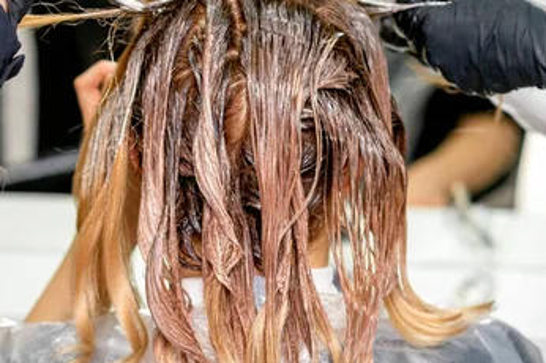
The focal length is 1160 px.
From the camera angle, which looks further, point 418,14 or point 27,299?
point 27,299

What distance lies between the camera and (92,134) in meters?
1.39

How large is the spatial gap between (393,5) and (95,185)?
0.45m

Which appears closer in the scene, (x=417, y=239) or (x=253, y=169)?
(x=253, y=169)

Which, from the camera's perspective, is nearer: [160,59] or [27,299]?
[160,59]

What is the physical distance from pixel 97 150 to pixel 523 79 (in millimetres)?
516

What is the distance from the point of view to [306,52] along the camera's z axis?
1.30m

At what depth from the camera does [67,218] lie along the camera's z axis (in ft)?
8.45

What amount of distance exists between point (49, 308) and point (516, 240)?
123cm

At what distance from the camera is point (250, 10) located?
1.31 meters

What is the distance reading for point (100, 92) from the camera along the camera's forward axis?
5.16ft

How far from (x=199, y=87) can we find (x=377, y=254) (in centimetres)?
30

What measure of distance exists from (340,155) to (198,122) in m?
0.17

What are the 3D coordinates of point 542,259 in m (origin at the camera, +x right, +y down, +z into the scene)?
(0.58, 0.17, 2.51)

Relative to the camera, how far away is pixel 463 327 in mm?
1499

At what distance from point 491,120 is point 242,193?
3.89 feet

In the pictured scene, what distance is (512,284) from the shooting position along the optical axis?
243cm

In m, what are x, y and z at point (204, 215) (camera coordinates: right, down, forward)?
(-0.08, 0.04, 1.32)

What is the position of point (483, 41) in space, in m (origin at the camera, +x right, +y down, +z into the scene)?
(0.25, -0.17, 1.41)

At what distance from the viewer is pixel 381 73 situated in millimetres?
1364

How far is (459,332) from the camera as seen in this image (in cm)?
149
